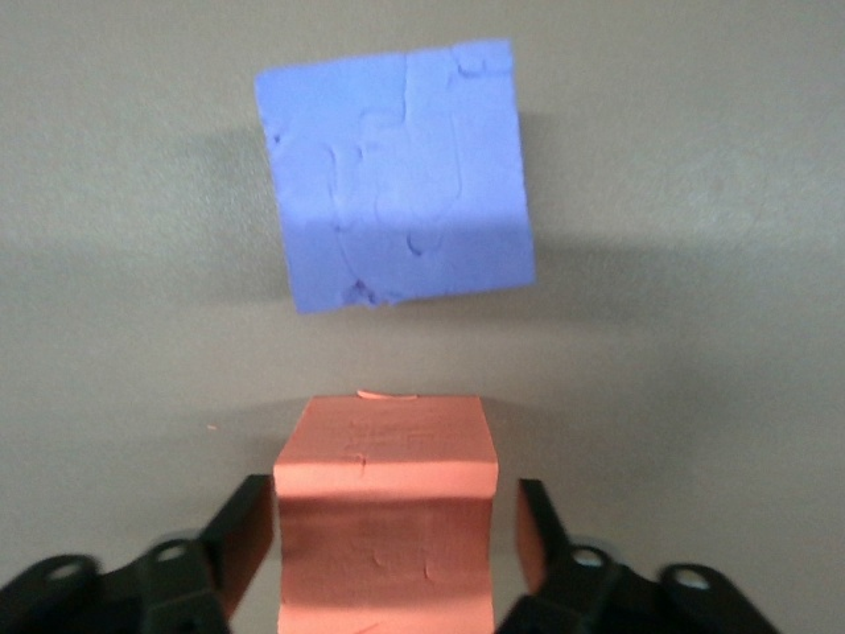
The vector from the orange block @ <386, 456> to the purple-blue block @ <396, 172> has a length of 0.076m.
The purple-blue block @ <396, 172> has a width of 0.060m.
The purple-blue block @ <396, 172> is at a depth of 0.124m.
